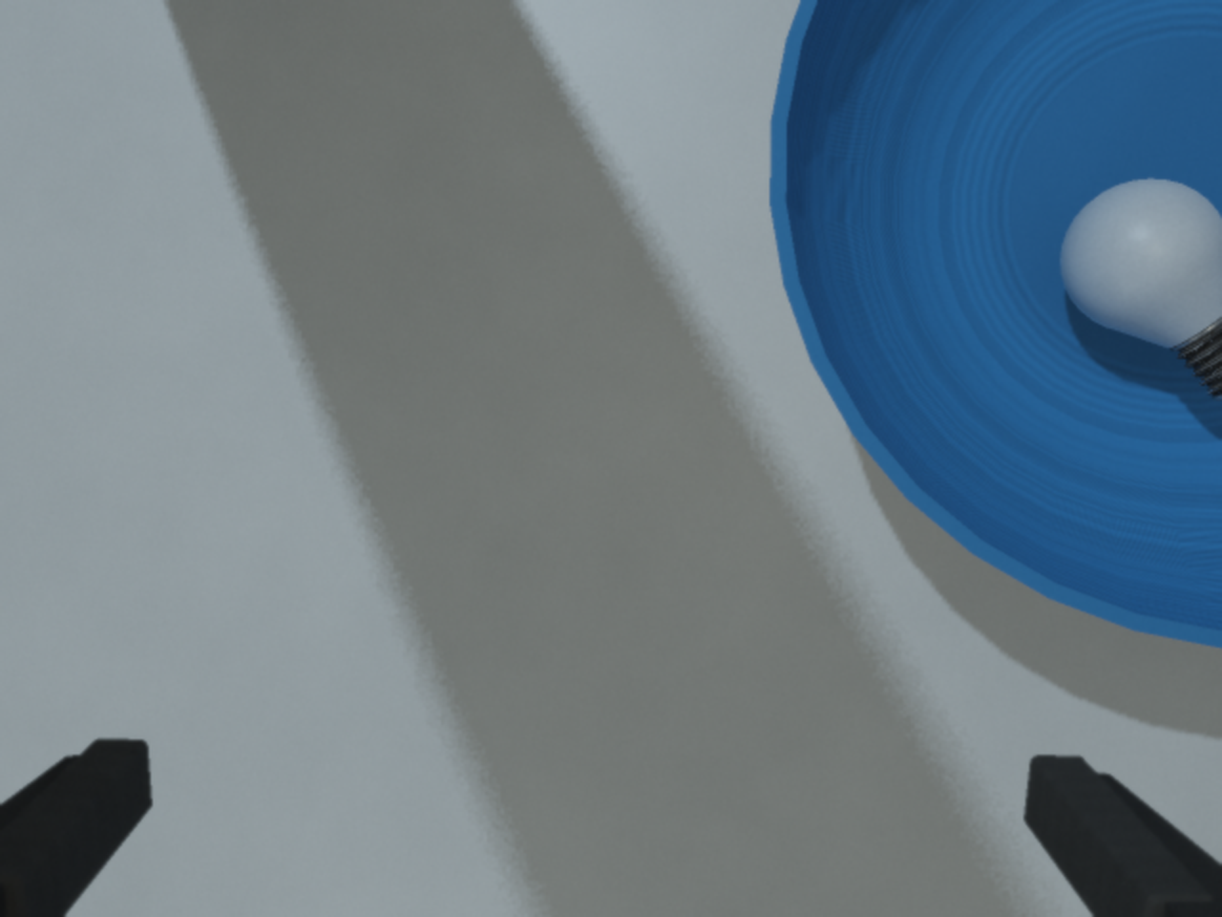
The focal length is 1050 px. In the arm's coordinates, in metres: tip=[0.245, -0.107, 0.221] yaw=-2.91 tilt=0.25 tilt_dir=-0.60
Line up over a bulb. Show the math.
Bulb: pixel (1152, 270)
Going straight down, the gripper lands at: (695, 595)
Offset right in the image: about 0.088 m
Offset up in the image: about 0.071 m
Image right, in the arm's axes = (cos(yaw), sin(yaw)) = (cos(-2.91), sin(-2.91)) = (-0.973, -0.230)
Image up, in the arm's axes = (-sin(yaw), cos(yaw)) = (0.230, -0.973)
Move = offset right * image right + offset up * image up = 0.088 * (-0.973, -0.230) + 0.071 * (0.230, -0.973) = (-0.069, -0.089) m
New position = tip + move = (0.245, -0.107) + (-0.069, -0.089) = (0.176, -0.196) m
Distance to move = sqrt((-0.069)^2 + (-0.089)^2) = 0.113 m
Lined up before the move (within 0.02 m)? 0.113 >= 0.02, so no
